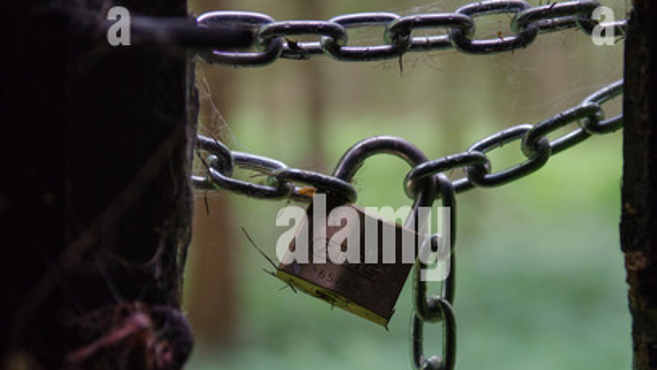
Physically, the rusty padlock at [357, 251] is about 7 cm in length.
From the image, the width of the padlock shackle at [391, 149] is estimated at 4 cm.
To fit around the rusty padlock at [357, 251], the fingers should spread 5 cm.
